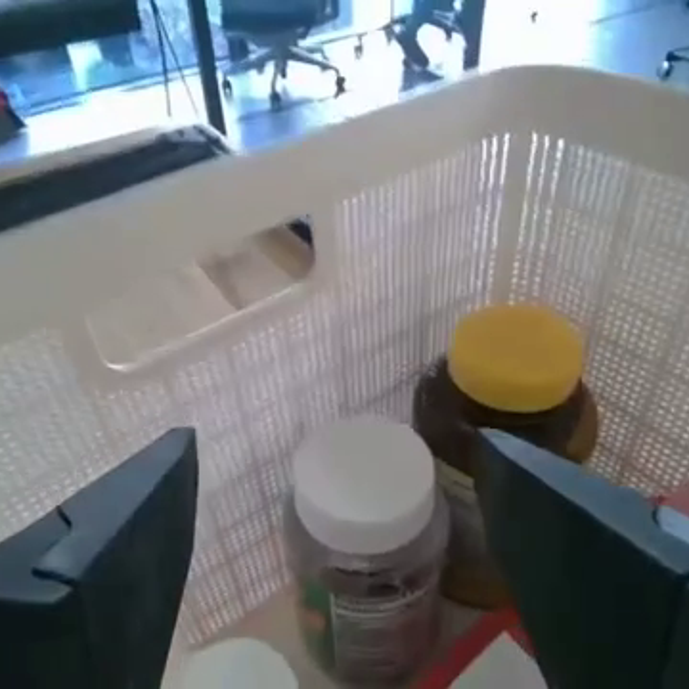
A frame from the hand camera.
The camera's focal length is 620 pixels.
**You're trying to reach the yellow cap at 517,360. Move left or right?**
right

**Can you confirm the white cap at 370,515 lies to the right of the end effector?**
yep

**How far does the hand have to reach forward to get level with the white cap at 370,515? Answer in cm. Number only.**
7.3

**How much farther forward along the tool axis is the yellow cap at 517,360 than the fingertips? Answer in cm. Number only.**
11.2

